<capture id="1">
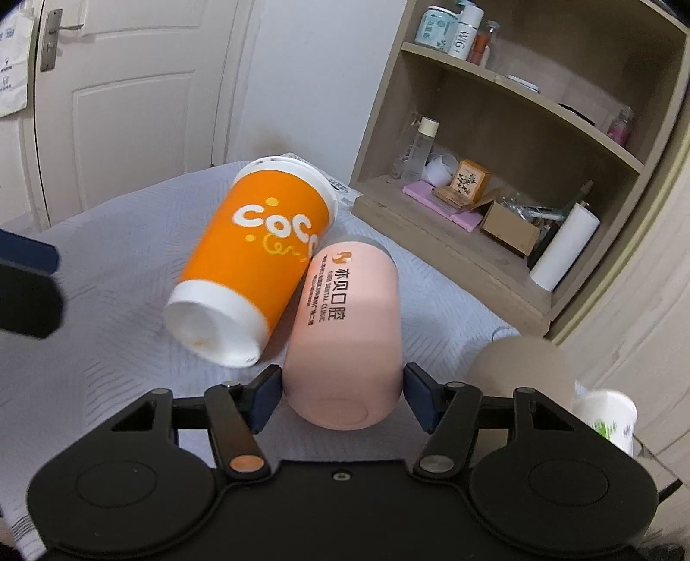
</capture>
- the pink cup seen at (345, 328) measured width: 4.9cm
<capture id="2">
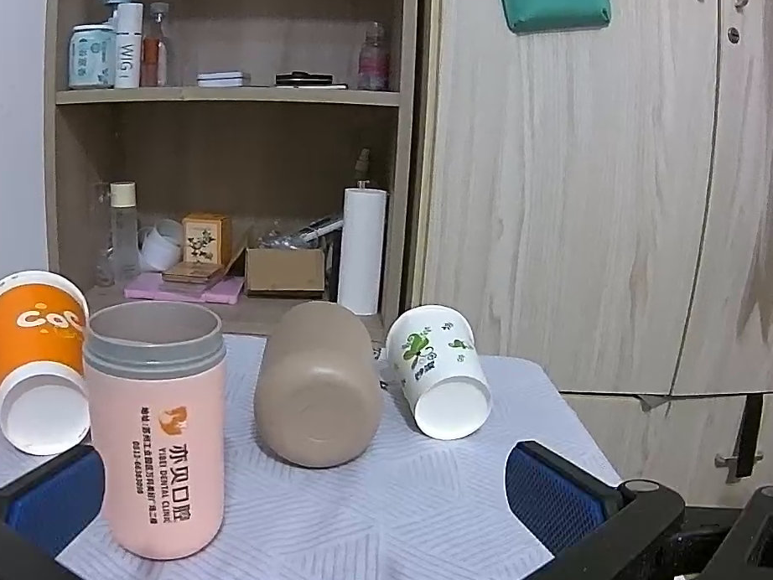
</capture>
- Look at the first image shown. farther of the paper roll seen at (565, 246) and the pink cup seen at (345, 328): the paper roll
